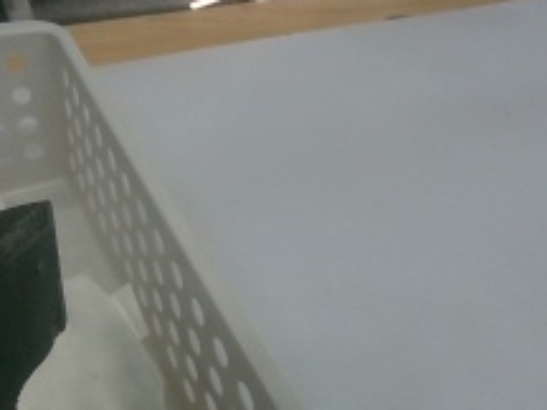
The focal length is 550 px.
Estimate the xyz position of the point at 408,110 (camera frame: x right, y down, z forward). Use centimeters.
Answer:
(9.5, -6.7, 38.5)

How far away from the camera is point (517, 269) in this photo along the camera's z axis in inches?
11.27

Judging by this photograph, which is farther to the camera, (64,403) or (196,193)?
(196,193)

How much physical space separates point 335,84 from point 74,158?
20.3 centimetres

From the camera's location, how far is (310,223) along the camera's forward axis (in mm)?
292

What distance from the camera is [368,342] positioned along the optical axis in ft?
0.80

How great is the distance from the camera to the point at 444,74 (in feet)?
1.41

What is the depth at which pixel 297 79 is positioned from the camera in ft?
1.30

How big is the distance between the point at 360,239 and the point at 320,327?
62mm

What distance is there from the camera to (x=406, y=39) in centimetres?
46.5

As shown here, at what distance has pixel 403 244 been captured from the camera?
290mm

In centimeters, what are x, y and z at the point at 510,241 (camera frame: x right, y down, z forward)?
(13.1, 2.0, 30.1)

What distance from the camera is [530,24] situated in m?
0.52

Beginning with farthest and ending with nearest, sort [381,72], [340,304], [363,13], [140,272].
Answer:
[363,13] > [381,72] > [340,304] > [140,272]

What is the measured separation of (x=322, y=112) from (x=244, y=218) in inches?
4.59

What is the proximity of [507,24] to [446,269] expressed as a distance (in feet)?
1.11

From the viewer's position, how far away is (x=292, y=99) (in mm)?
375

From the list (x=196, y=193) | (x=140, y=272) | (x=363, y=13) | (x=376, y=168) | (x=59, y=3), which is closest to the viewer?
(x=140, y=272)

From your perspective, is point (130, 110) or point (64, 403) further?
point (130, 110)

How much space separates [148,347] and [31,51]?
0.454ft

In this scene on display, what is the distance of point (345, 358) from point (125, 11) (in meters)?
1.67

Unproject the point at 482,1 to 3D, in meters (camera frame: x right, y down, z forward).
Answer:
(0.229, -0.223, 0.597)
